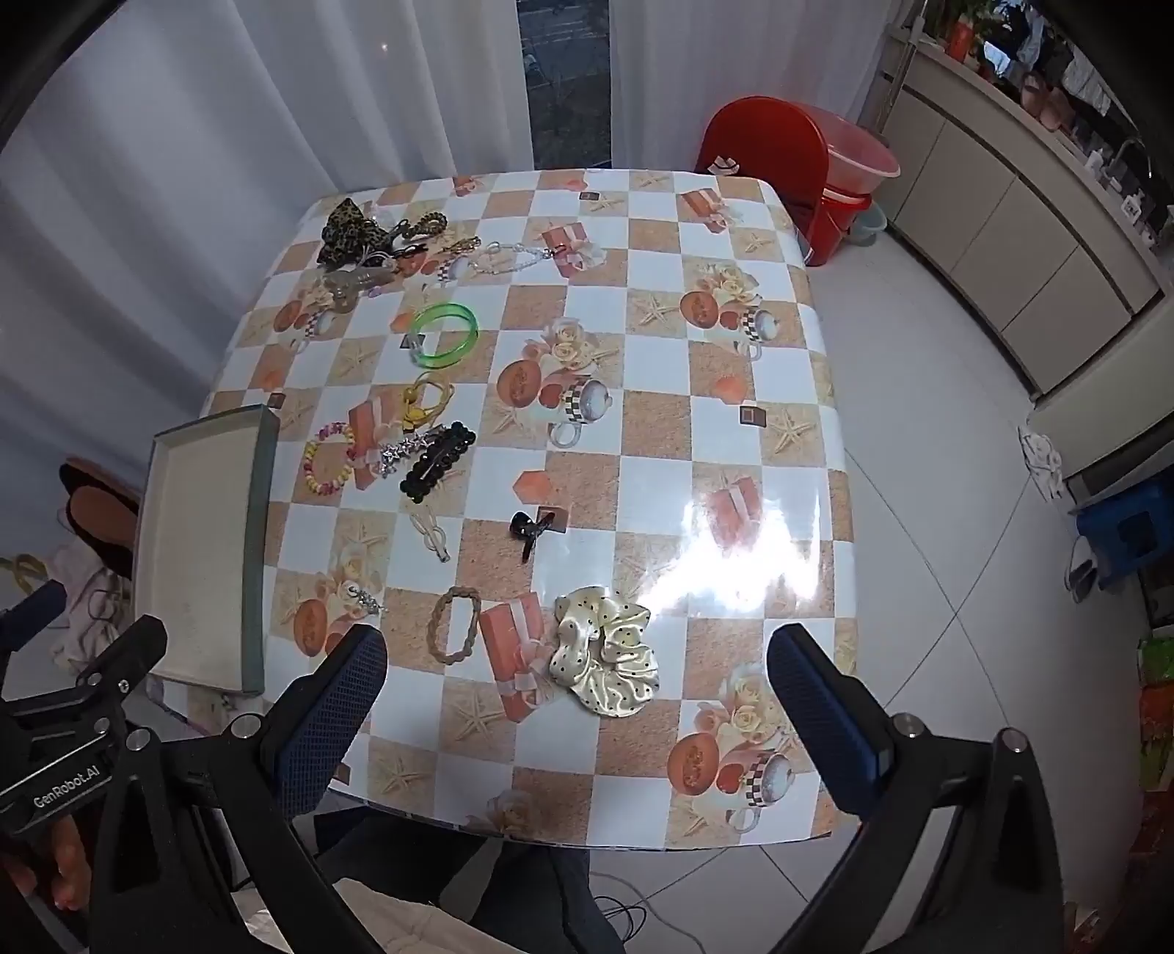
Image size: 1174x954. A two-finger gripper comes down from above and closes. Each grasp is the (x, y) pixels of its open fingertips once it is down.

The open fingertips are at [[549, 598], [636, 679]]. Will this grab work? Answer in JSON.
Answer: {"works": false, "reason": "slips"}

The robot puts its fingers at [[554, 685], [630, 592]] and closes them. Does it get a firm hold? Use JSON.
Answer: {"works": true}

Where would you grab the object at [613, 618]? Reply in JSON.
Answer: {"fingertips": [[560, 687], [643, 600]]}

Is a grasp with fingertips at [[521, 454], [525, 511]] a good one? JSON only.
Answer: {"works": false, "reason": "misses"}

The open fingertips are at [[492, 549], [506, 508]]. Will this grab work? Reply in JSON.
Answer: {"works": false, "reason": "misses"}

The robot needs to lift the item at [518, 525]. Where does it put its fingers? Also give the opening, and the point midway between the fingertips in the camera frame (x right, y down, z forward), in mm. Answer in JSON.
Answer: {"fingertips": [[508, 498], [555, 553]], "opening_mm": 62, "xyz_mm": [-36, 20, 368]}

